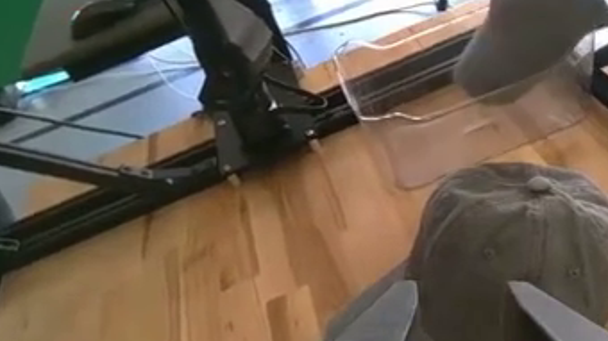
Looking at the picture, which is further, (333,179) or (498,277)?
(333,179)

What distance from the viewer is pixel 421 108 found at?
0.71 metres

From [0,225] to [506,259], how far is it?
0.67 metres

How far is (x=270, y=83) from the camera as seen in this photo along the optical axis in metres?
0.74

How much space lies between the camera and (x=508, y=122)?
590 mm

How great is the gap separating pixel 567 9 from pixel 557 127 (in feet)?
0.46

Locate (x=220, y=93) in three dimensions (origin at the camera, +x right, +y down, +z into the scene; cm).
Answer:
(-8.9, -8.6, 68.8)

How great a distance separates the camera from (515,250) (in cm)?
38.3

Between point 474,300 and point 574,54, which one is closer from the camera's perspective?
point 474,300

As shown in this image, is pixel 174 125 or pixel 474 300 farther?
pixel 174 125

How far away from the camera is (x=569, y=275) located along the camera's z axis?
37.6 cm

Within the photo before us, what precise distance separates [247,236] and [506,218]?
33.8 centimetres

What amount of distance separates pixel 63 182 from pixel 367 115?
0.44 meters

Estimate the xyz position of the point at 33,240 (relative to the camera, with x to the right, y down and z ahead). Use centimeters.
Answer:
(-33.1, 8.9, 79.0)

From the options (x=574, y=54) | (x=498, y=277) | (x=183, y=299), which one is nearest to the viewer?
(x=498, y=277)

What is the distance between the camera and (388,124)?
70.2 centimetres

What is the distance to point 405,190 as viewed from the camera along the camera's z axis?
24.28 inches

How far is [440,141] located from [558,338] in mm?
575

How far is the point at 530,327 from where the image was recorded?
8.1cm

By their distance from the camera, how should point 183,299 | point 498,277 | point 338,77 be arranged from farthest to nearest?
1. point 338,77
2. point 183,299
3. point 498,277

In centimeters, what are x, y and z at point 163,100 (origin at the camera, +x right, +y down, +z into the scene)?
(-66.6, -33.7, 303.8)

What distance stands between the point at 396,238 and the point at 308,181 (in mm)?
162

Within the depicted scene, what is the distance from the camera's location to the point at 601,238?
38.9 centimetres
